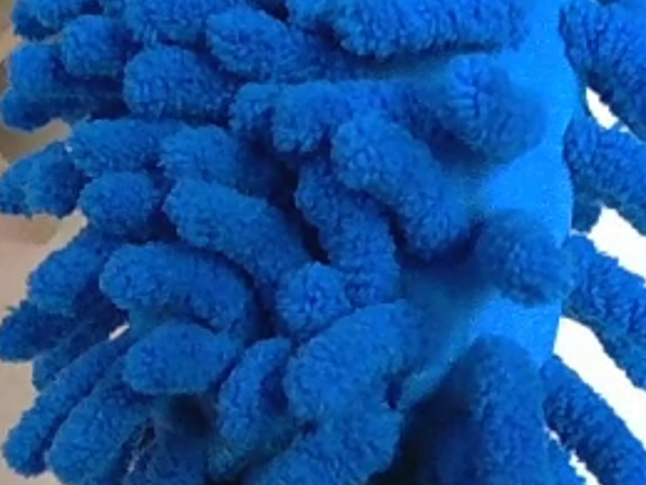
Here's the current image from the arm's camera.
### Kindly provide the distance between the spot at <530, 16> and the spot at <137, 55>. Measure in millimeters.
43 mm.

### Kindly provide the distance between the spot at <316, 394> and the spot at <525, 140>. Measure in millimeters.
33 mm.

### Kindly provide the distance between the spot at <60, 349> and the spot at <88, 252>. Measure in millimeters.
17 mm.

### Range to the spot at <60, 349> in millimeters?
124 mm.

### Tell me the distance from the viewpoint to the spot at <316, 394>. Measure in millimeters.
95 mm.

### Given 150 mm, is the spot at <88, 252> nearer the camera than that?
Yes.

